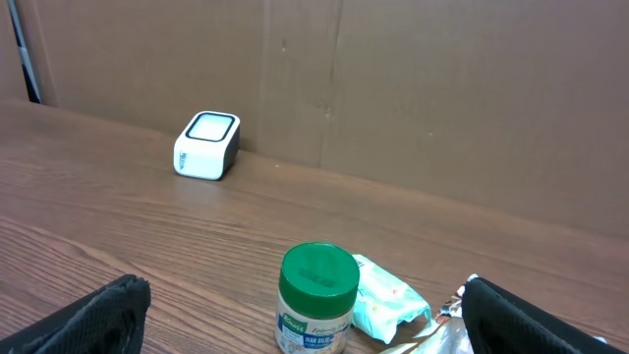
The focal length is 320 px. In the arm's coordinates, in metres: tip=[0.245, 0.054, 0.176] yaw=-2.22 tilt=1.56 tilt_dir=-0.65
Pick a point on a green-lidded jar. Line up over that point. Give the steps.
Green-lidded jar: pixel (319, 273)
Where the gripper would land: below the image
Error right in the image ≈ 0.018 m
Error up in the image ≈ 0.124 m
Image right, in the arm's axes = (cos(yaw), sin(yaw)) = (cos(-2.22), sin(-2.22)) = (-0.605, -0.797)
Image up, in the arm's axes = (-sin(yaw), cos(yaw)) = (0.797, -0.605)
Move = error right × image right + error up × image up = 0.018 × (-0.605, -0.797) + 0.124 × (0.797, -0.605) = (0.088, -0.089) m
New position = tip + move = (0.245, 0.054) + (0.088, -0.089) = (0.333, -0.035) m
Length of the move = √(0.088² + (-0.089)²) = 0.125 m
Lined up to begin with (within 0.02 m)? 0.125 ≥ 0.02, so no
